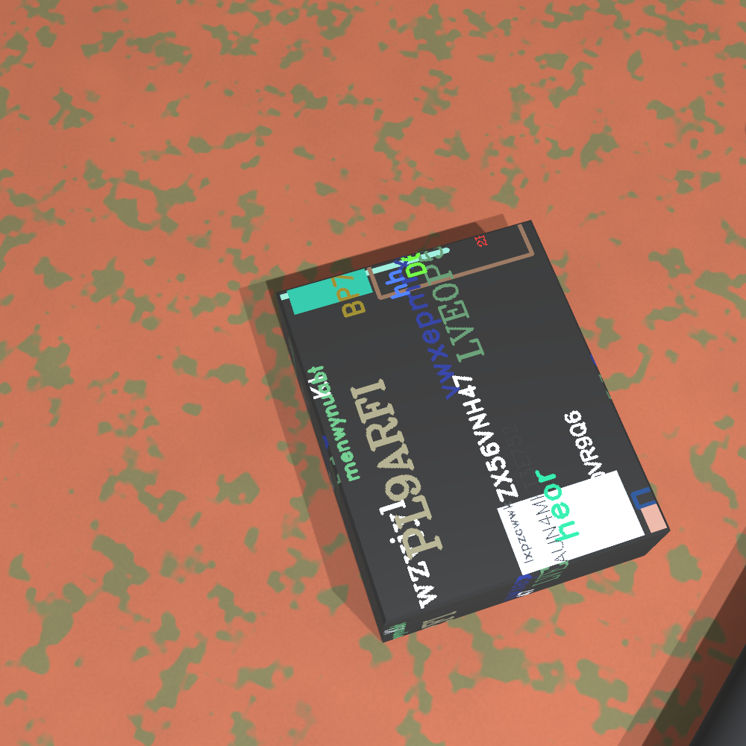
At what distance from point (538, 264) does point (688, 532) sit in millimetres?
81

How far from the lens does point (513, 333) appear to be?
0.27 meters

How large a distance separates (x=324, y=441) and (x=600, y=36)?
0.17 metres

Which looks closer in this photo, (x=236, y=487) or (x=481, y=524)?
(x=481, y=524)

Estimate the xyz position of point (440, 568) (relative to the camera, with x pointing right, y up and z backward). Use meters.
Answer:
(0.016, -0.046, -0.243)

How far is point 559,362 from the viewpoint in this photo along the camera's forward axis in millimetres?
264

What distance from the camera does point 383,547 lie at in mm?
245

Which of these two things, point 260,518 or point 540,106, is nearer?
point 260,518

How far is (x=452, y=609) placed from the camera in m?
0.25

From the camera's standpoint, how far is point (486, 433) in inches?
10.08

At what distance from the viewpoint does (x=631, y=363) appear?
0.29m

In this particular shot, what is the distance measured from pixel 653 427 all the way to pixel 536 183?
8.4cm

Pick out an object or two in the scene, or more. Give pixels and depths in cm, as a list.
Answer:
- box (465, 429): 25.7 cm

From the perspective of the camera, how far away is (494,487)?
0.25m

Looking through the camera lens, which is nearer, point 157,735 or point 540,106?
point 157,735

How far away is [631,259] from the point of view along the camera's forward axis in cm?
30.7

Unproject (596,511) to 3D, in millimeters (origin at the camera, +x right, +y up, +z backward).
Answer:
(53, -33, -248)

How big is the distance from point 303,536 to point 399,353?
5.5 cm
